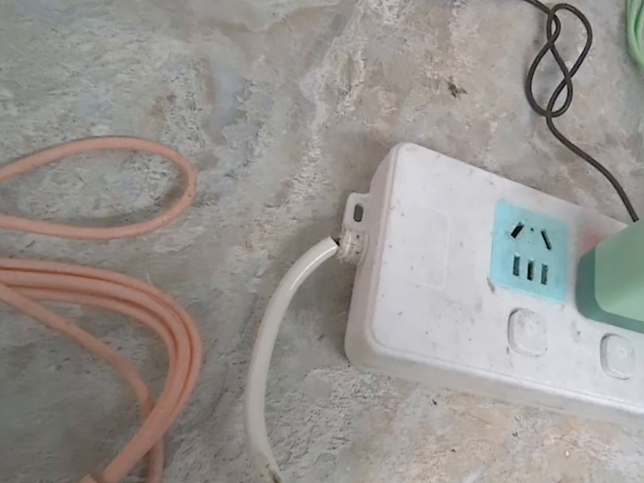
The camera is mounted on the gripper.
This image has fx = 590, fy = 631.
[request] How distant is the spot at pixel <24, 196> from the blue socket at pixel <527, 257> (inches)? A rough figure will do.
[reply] Somewhere around 7 in.
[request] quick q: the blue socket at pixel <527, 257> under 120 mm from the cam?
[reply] no
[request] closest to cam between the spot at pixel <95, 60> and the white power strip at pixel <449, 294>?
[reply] That would be the white power strip at pixel <449, 294>.
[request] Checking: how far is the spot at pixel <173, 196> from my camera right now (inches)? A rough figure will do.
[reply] It's roughly 9 in from the lens.
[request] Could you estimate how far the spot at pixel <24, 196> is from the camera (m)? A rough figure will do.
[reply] 0.22 m.
